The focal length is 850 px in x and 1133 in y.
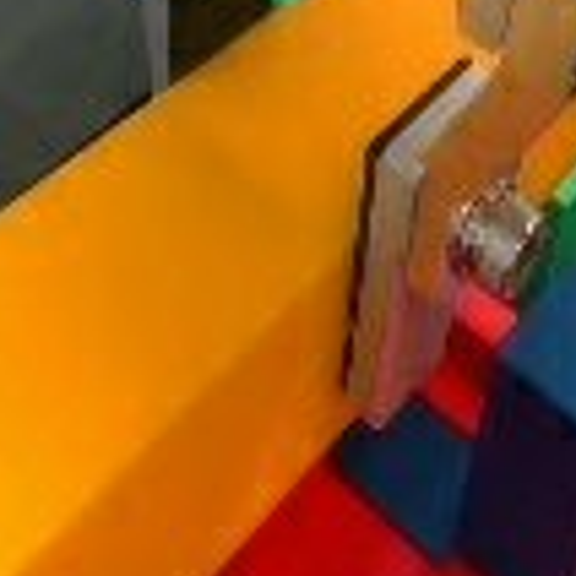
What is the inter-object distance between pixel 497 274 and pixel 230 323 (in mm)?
33

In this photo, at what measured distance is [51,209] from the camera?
0.116 metres

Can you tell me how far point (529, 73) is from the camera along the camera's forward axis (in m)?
0.102

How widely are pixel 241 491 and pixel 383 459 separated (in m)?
0.123

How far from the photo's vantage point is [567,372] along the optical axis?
0.566 ft

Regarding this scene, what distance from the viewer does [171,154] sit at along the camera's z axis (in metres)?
0.125

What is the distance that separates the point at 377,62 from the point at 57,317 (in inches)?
2.54

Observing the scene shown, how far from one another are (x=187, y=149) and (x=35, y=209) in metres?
0.023

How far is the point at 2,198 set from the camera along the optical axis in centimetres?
35.6

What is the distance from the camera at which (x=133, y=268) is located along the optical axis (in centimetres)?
11.2

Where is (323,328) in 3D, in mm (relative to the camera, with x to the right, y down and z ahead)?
(5, 5, 121)

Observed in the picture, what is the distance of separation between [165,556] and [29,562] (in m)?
0.027

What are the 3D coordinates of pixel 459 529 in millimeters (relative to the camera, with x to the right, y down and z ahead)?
(42, 45, 208)

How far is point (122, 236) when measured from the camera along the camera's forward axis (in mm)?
115

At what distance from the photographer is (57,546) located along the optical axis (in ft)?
0.295

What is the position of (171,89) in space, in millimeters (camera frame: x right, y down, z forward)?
(-18, -22, 133)

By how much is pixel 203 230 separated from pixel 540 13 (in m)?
0.046

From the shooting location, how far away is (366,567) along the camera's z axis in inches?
8.70
